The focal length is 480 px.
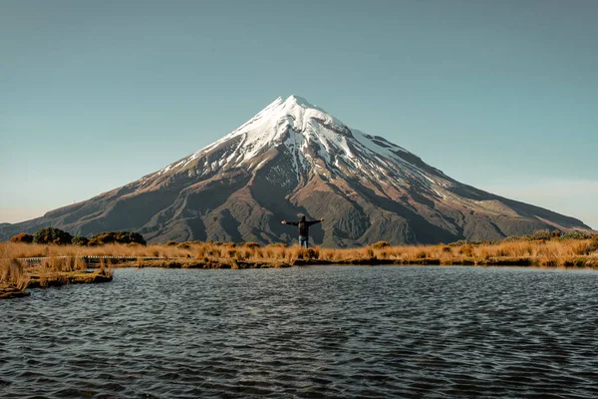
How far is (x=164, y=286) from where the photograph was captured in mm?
25906

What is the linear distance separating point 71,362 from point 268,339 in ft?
15.6

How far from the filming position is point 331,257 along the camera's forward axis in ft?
167

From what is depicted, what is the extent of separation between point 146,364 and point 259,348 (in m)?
2.72

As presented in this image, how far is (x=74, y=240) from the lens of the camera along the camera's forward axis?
6825cm

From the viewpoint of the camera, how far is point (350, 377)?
945cm

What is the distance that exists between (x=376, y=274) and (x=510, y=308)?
54.6ft

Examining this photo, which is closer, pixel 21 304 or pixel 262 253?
pixel 21 304

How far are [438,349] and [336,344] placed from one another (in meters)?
2.47

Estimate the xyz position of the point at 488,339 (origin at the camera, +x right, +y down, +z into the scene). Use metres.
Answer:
(4.97, 3.67, 12.54)

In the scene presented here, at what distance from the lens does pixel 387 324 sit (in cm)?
1446

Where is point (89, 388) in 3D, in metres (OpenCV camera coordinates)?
(-3.93, 3.53, 8.95)

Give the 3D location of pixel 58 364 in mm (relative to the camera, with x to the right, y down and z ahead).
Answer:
(-5238, 3590, 10414)

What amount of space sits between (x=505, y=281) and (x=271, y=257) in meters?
26.3

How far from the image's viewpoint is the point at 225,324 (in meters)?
14.7

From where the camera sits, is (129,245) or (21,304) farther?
(129,245)

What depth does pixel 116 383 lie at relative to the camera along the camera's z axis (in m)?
9.23

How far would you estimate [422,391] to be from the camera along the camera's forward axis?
28.3 feet

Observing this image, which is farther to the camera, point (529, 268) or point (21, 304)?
point (529, 268)

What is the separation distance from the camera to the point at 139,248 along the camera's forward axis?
52500 mm

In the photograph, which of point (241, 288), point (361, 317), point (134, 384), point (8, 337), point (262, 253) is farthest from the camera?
point (262, 253)

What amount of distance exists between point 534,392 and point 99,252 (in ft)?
159

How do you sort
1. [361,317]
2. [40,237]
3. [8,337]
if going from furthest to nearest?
[40,237], [361,317], [8,337]
